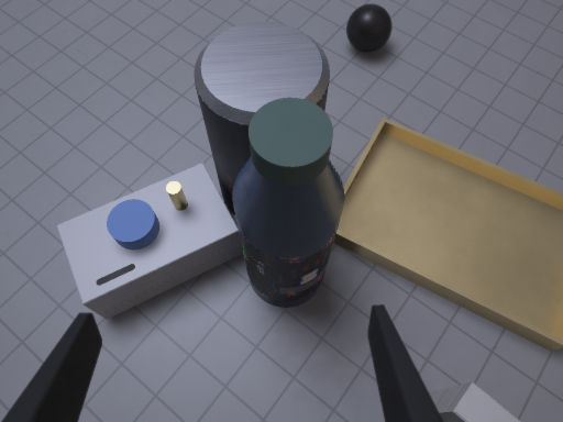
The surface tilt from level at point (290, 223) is 68 deg.
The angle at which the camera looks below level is 64 deg.
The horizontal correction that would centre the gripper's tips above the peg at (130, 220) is 11 cm.
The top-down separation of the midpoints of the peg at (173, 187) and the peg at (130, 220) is 3 cm.
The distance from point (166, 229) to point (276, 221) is 11 cm.
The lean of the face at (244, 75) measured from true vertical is 90 deg.
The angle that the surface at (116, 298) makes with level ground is 90 deg.
